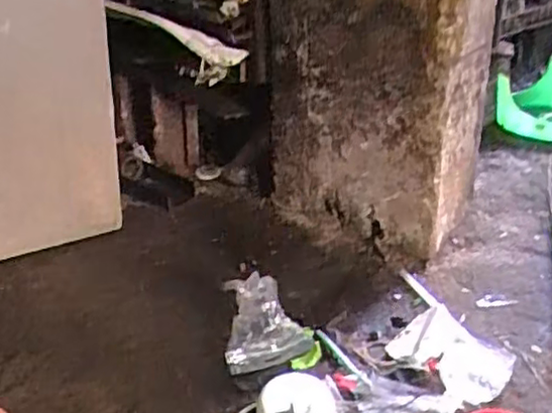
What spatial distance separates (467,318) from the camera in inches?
42.15

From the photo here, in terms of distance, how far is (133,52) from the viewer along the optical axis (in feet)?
4.486

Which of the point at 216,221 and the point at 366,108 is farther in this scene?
the point at 216,221

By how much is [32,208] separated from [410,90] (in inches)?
24.71

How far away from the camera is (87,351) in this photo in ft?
3.575

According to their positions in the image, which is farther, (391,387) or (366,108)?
(366,108)

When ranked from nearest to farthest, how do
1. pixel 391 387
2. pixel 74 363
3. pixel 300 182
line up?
1. pixel 391 387
2. pixel 74 363
3. pixel 300 182

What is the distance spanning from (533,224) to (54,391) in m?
0.817

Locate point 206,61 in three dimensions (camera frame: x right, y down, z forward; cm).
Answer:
(-12.2, -25.4, 128.0)

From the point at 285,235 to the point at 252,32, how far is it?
378 mm

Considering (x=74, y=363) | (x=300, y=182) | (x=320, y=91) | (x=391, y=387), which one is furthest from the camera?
(x=300, y=182)

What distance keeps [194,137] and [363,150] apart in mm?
417

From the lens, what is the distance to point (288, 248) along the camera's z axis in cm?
125.5

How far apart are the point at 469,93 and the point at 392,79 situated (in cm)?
12.5

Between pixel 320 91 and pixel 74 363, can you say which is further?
pixel 320 91

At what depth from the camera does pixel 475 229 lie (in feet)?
4.163

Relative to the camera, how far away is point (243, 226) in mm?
1295

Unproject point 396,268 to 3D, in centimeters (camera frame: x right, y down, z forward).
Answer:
(20.2, 10.5, 122.0)

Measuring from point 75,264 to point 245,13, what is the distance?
0.534 m

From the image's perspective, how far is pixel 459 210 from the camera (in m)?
1.251

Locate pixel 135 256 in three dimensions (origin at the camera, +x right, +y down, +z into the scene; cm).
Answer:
(-24.8, 8.9, 129.5)

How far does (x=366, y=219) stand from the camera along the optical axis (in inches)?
49.34

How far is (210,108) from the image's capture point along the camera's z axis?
1387 mm
